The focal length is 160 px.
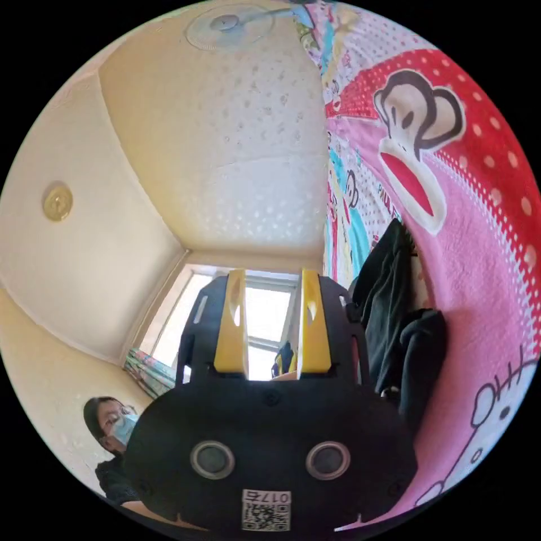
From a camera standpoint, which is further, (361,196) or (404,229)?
(361,196)

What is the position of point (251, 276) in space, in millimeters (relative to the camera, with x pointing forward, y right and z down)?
(2202, -265, -6)

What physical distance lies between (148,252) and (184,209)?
0.912m

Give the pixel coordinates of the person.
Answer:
[112, 428]

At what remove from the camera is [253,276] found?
7.191ft

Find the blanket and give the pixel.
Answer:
(484, 270)

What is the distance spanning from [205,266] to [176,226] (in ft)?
2.615

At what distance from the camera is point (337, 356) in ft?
0.202

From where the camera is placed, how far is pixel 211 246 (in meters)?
2.369

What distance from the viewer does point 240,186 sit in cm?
140.1

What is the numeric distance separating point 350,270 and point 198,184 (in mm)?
1769

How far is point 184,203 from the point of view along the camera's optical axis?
1.729 m

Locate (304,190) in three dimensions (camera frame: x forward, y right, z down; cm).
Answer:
(128.8, 30.2, -77.3)

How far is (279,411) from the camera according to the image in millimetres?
40

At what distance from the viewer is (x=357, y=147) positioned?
28.5 cm

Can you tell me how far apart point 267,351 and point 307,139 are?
6.613ft

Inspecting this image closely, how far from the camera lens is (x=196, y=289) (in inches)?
94.53

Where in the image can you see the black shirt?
(394, 315)

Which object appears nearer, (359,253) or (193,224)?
(359,253)
